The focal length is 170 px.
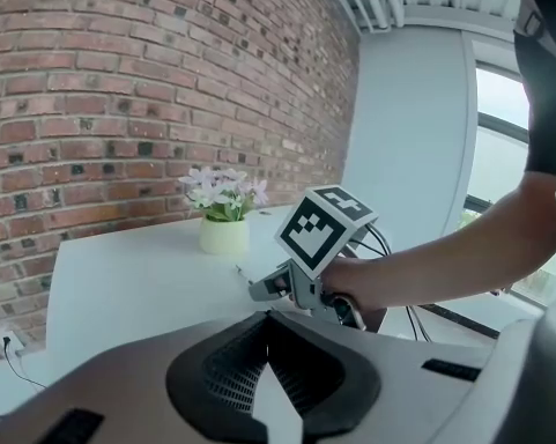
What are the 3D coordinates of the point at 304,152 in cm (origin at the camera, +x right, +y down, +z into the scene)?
(17.5, -45.6, 109.3)

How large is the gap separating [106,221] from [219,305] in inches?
17.95

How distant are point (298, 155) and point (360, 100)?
47.15 inches

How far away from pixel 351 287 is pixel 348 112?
71.09 inches

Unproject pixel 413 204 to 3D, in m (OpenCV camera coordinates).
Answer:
(1.267, -0.168, 1.425)

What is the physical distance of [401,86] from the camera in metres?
1.244

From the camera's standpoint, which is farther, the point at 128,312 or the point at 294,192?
the point at 294,192

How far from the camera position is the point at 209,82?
0.501 m

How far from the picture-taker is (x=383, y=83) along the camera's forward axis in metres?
1.338

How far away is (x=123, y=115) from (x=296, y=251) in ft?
1.910

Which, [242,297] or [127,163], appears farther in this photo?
[127,163]

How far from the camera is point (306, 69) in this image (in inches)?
33.62

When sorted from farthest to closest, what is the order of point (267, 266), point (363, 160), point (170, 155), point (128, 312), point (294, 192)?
point (363, 160)
point (294, 192)
point (170, 155)
point (267, 266)
point (128, 312)

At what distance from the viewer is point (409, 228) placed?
147.3 centimetres

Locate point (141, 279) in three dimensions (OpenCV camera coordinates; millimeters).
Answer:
(-251, 107, 263)

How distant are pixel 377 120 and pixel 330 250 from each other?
1912 mm

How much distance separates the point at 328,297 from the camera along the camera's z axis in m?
0.182

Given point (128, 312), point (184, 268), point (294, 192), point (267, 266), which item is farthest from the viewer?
point (294, 192)

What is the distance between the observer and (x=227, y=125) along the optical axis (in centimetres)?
62.0

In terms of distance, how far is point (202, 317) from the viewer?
0.227 m

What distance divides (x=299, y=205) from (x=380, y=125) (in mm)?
1868

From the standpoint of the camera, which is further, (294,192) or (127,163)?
(294,192)

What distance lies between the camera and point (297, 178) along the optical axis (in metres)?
1.123
